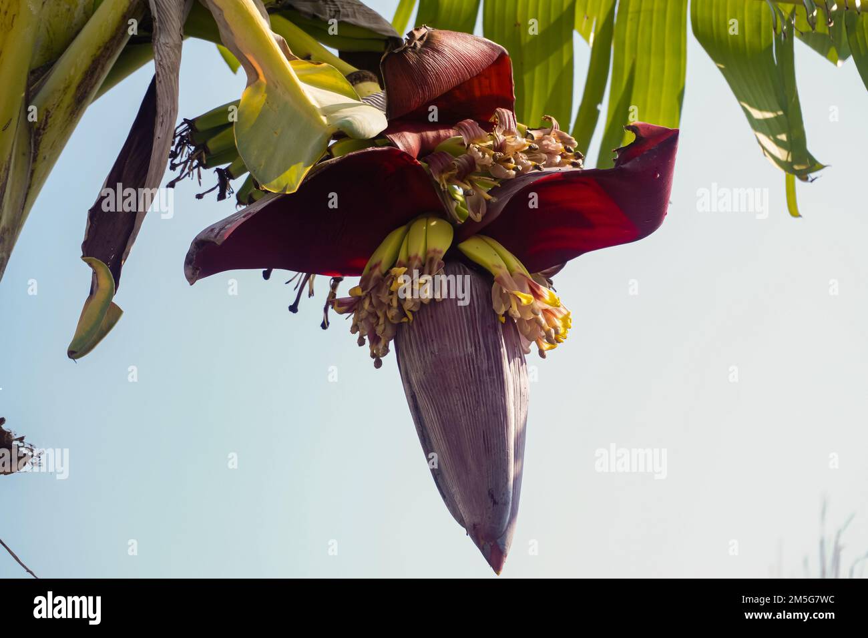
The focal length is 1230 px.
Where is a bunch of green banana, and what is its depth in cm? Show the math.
Position in the image: (396, 282)
Edge pixels: (359, 345), (439, 218)
Apparent size = sqrt((439 - 359)^2 + (345 - 218)^2) = 150 px
True size ≈ 11.1 cm
Depth = focal length * true size / apparent size = 1230 * 11.1 / 150 = 91.0 cm
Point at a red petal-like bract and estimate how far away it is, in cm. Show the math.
Position in the image: (471, 408)
Edge pixels: (447, 265), (494, 569)
Apparent size = sqrt((494 - 447)^2 + (569 - 265)^2) = 308 px
True size ≈ 21.8 cm
Depth = focal length * true size / apparent size = 1230 * 21.8 / 308 = 87.1 cm
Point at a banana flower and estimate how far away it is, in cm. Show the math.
Position in the image: (454, 231)
Edge pixels: (450, 31), (497, 569)
Apparent size = sqrt((497 - 450)^2 + (569 - 31)^2) = 540 px
True size ≈ 40.1 cm
Depth = focal length * true size / apparent size = 1230 * 40.1 / 540 = 91.3 cm
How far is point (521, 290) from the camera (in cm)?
90.7
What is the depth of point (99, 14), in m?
0.909
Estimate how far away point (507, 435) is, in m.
0.862
